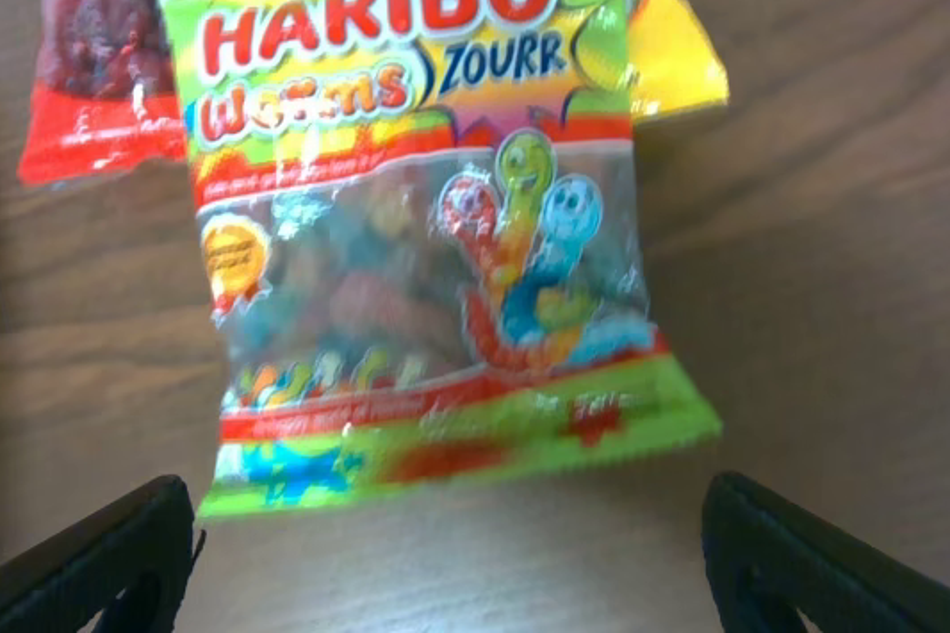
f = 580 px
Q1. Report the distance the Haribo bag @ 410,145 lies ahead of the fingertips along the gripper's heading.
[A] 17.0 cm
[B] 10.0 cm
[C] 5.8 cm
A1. B

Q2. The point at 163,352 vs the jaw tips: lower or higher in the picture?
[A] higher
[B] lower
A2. A

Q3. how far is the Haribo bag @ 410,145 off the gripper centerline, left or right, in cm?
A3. left: 0.9 cm

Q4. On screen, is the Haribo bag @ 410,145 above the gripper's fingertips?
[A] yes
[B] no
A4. A

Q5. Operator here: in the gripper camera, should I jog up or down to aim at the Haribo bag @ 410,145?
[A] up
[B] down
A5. A

